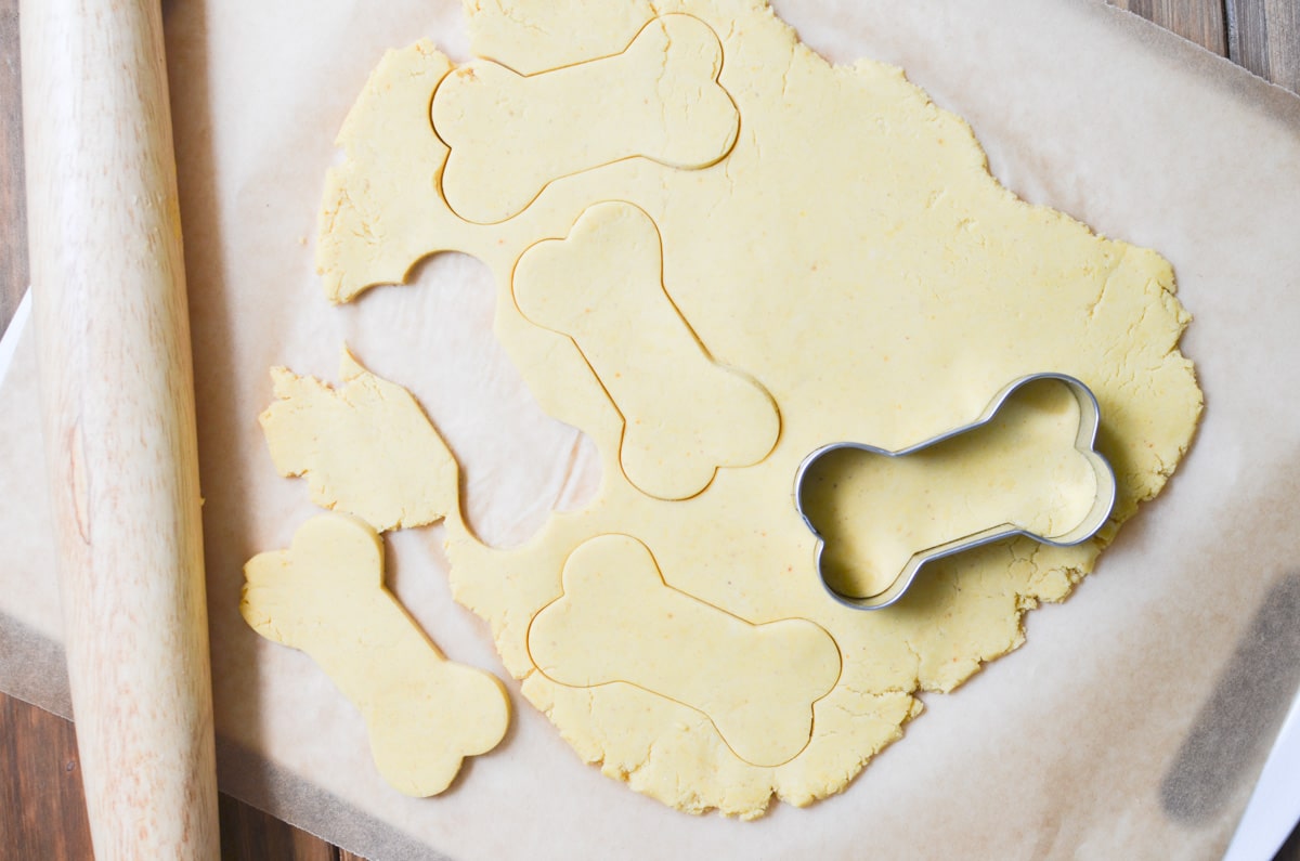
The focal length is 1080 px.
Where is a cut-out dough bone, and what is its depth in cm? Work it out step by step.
Location: (956, 491)
Edge pixels: (818, 532), (1088, 448)
Size in pixels = √((1088 - 818)² + (532 - 448)²) = 283 px
Physical size ≈ 7.9 cm
Distance = focal length × physical size / size in pixels = 1080 × 7.9 / 283 = 30.1 cm
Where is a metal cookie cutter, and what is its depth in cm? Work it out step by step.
Location: (992, 532)
Edge pixels: (818, 556), (1093, 448)
Size in pixels = √((1093 - 818)² + (556 - 448)²) = 295 px
Physical size ≈ 8.0 cm
Distance = focal length × physical size / size in pixels = 1080 × 8.0 / 295 = 29.3 cm
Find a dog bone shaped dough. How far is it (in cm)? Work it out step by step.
Location: (684, 649)
Edge pixels: (557, 600), (811, 704)
Size in pixels = √((811 - 557)² + (704 - 600)²) = 274 px
Physical size ≈ 7.7 cm
Distance = focal length × physical size / size in pixels = 1080 × 7.7 / 274 = 30.4 cm
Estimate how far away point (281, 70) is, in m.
0.311
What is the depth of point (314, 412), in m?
0.309
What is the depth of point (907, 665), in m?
0.304
